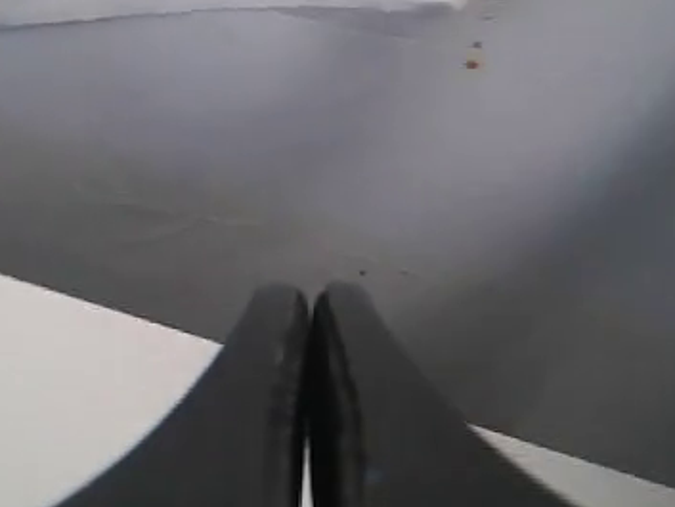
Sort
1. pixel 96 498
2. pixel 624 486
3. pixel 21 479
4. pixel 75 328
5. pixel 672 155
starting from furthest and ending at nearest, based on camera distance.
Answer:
pixel 672 155
pixel 624 486
pixel 75 328
pixel 21 479
pixel 96 498

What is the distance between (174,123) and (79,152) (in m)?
0.109

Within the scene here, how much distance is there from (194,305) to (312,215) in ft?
0.611

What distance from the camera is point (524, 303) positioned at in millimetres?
1033

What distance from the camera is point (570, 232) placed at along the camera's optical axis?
976 mm

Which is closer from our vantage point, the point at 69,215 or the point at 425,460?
the point at 425,460

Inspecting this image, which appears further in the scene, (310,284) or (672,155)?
(310,284)

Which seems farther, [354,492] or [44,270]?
[44,270]

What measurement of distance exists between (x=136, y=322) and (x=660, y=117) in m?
0.526

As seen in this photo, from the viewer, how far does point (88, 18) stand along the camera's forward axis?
862 millimetres

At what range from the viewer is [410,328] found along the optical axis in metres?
1.063

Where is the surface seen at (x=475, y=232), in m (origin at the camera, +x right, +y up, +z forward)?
(0.142, 0.022, 0.984)

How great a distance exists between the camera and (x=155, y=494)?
0.233ft

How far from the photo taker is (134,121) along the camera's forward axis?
0.929m

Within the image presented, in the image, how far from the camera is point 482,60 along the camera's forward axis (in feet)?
2.876

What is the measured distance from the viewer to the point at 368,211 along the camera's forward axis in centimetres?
97.9

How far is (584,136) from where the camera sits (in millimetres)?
913

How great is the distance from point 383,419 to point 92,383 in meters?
0.577

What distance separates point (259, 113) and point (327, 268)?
19.9cm

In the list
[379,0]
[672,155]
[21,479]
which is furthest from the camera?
[672,155]

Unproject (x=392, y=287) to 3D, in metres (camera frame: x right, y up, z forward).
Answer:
(0.060, -0.036, 1.034)

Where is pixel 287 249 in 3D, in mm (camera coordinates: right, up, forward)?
(-53, 4, 1014)

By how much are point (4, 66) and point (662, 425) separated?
0.813 m
